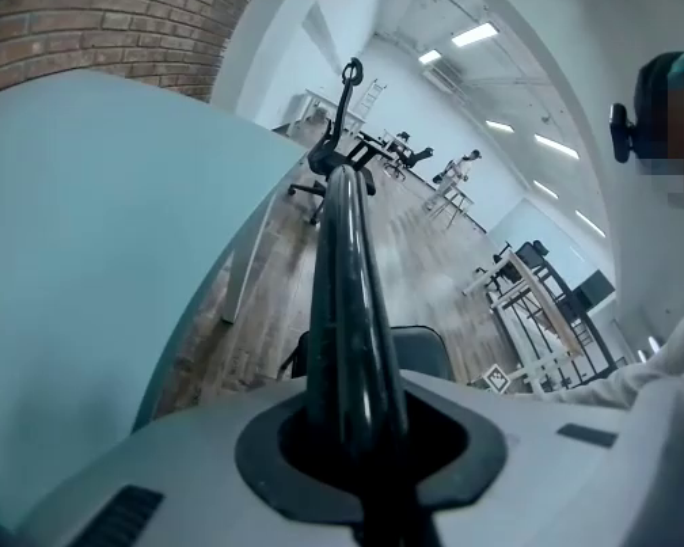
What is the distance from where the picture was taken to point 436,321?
64.08 inches

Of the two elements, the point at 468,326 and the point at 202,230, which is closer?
the point at 202,230

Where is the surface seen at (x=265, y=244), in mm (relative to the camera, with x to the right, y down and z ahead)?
(-478, -175, 1244)

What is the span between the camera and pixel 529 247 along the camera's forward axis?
2721mm

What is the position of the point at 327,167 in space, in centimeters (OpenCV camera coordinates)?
(-11.8, -79.5, 144.0)

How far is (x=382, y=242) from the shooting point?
2060mm

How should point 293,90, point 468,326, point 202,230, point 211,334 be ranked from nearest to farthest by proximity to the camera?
point 202,230 → point 211,334 → point 468,326 → point 293,90

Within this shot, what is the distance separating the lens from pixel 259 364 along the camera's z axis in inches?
31.79

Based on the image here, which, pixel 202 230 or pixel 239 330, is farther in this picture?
pixel 239 330

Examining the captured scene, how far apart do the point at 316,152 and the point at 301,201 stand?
473 mm

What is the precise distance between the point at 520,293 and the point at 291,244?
2.956m

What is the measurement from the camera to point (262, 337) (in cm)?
89.0

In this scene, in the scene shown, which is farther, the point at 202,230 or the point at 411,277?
the point at 411,277

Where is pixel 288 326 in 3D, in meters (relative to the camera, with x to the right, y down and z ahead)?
(-0.264, 0.259, 0.983)

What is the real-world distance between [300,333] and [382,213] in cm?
206.4

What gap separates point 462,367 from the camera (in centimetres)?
139.6

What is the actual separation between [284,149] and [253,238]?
25.5 centimetres

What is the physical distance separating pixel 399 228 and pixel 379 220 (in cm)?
35.9

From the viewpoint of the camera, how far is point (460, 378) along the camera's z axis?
51.47 inches

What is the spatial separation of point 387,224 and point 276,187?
2.325 meters

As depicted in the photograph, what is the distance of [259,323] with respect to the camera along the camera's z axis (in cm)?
92.3

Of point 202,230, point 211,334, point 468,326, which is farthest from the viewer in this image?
point 468,326

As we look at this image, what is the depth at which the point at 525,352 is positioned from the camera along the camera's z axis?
72.61 inches
